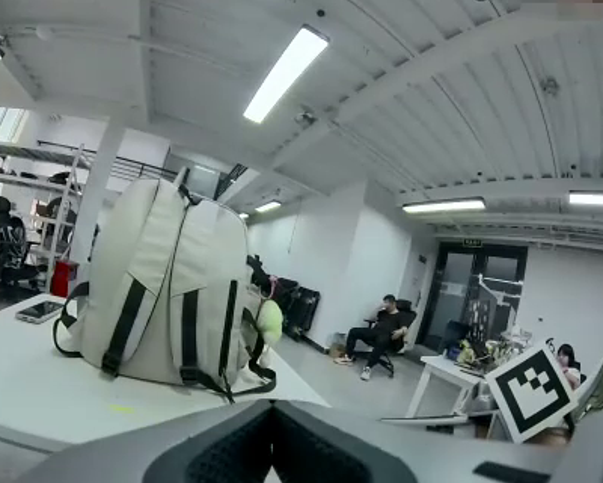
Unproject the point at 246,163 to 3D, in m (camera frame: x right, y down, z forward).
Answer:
(-0.838, -1.248, 3.555)

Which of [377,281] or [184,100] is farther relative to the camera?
[377,281]

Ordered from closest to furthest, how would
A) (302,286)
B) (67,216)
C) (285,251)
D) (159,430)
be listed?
(159,430)
(67,216)
(302,286)
(285,251)

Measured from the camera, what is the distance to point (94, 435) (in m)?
0.140

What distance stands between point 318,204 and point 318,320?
218.4cm

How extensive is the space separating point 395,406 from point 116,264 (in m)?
2.712

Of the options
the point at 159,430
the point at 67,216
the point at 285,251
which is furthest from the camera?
the point at 285,251

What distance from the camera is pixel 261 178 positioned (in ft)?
13.849

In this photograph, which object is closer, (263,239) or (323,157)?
(323,157)

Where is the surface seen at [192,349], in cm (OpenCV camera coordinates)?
(-18.2, 17.7, 32.3)

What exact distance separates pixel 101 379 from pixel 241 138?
144.04 inches

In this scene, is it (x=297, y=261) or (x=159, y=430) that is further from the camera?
(x=297, y=261)

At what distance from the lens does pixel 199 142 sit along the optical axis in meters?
3.167

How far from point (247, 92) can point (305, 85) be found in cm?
67.4

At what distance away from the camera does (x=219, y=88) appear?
2364mm

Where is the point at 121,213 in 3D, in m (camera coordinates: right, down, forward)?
(-0.337, -0.069, 0.362)

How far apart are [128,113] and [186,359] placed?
378.3 centimetres

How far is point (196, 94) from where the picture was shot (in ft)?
8.101

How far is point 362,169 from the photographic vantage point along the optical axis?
140.28 inches

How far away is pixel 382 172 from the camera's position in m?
3.502

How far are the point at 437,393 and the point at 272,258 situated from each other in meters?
4.071

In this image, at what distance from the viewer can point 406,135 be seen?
2559 mm

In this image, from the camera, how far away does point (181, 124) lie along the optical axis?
301.2cm
